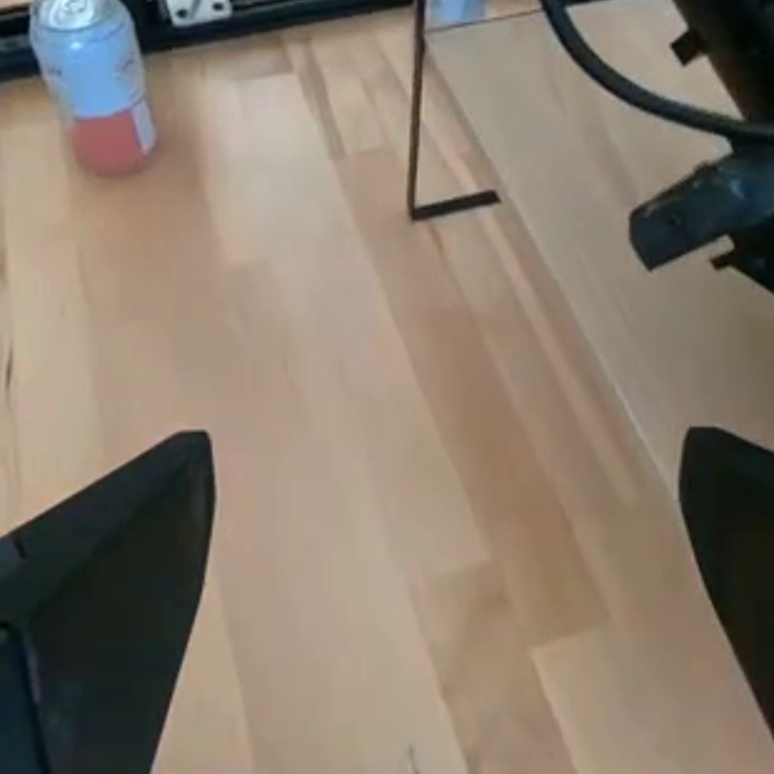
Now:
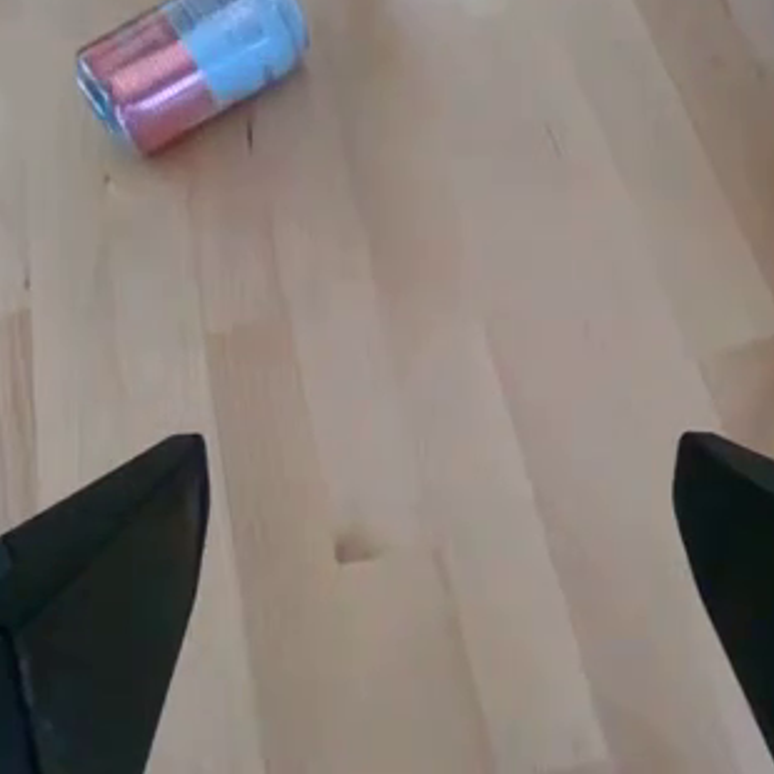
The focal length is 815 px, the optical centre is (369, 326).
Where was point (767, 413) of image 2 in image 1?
[470, 639]
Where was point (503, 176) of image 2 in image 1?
[244, 414]
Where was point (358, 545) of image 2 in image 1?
out of view
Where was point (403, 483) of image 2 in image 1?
hidden
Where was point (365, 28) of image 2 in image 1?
[130, 274]
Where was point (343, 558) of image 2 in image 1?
out of view
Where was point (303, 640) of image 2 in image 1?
out of view
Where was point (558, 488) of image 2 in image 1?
[274, 727]
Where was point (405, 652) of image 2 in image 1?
out of view
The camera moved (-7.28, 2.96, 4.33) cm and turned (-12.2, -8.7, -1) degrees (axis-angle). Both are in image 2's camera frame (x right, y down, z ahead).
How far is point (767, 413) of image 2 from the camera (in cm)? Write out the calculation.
In image 1: (470, 639)
Lens distortion: small
Corrected for the turn = (470, 639) rotated by (12.2, 8.7, 1) degrees = (586, 461)
Disparity in x = 586 - 767 = -181 px
Pixels from centre = 586 - 369 = 217 px
Depth = (focal length * move right - pixels from centre * move ahead) / disparity = (815 * (-7.28) - 217 * 4.33) / (-181) = (-5933.2 - 939.61) / (-181) = -6872.81 / (-181) = 38.0 cm
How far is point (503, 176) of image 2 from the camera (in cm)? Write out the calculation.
In image 1: (244, 414)
Lens distortion: small
Corrected for the turn = (244, 414) rotated by (12.2, 8.7, 1) degrees = (369, 238)
Disparity in x = 369 - 503 = -134 px
Pixels from centre = 369 - 369 = 0 px
Depth = (focal length * move right - pixels from centre * move ahead) / disparity = (815 * (-7.28) - 0 * 4.33) / (-134) = (-5933.2 - 0) / (-134) = -5933.2 / (-134) = 44.3 cm
